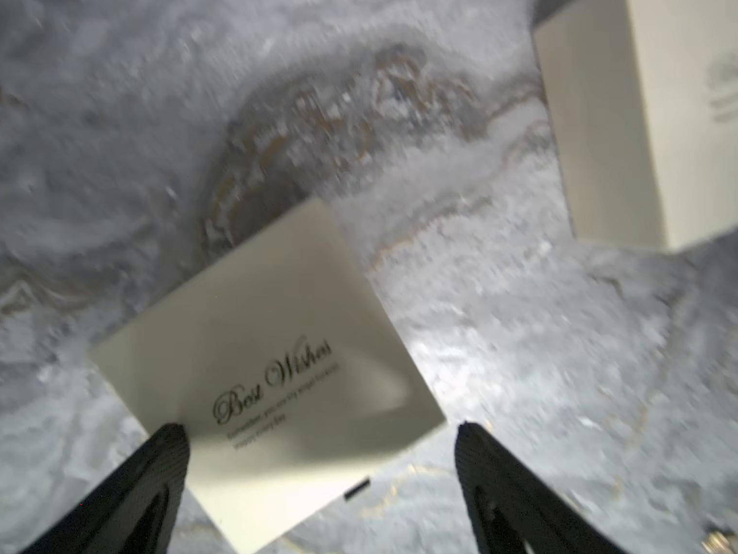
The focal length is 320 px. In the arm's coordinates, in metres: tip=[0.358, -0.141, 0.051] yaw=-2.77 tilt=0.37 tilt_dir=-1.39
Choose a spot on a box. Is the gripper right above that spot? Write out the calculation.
Box: at (667, 64)
Where the gripper would land: (323, 434)
Error right in the image ~ 0.098 m
Error up in the image ~ 0.101 m
Image right, in the arm's axes = (cos(yaw), sin(yaw)) = (cos(-2.77), sin(-2.77)) = (-0.932, -0.363)
Image up, in the arm's axes = (-sin(yaw), cos(yaw)) = (0.363, -0.932)
Move = error right * image right + error up * image up = 0.098 * (-0.932, -0.363) + 0.101 * (0.363, -0.932) = (-0.055, -0.130) m
New position = tip + move = (0.358, -0.141) + (-0.055, -0.130) = (0.303, -0.271) m
Distance to move = sqrt((-0.055)**2 + (-0.130)**2) = 0.141 m
Lined up (within 0.02 m)? 0.141 >= 0.02, so no
